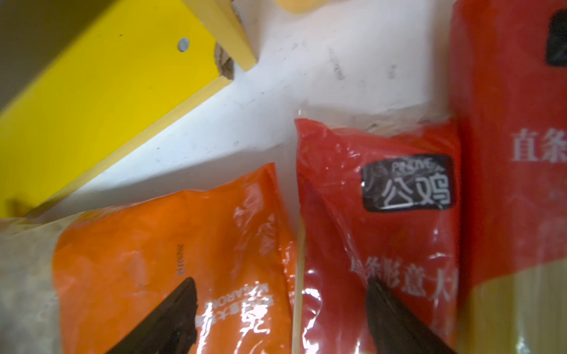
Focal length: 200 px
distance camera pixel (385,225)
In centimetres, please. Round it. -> Approximately 9 centimetres
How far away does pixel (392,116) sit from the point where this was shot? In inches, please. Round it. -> Approximately 5 inches
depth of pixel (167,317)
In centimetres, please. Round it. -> Approximately 7 centimetres
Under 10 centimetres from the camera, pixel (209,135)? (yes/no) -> No
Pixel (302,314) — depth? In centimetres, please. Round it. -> Approximately 9 centimetres
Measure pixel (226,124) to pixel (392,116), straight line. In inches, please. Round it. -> Approximately 4 inches
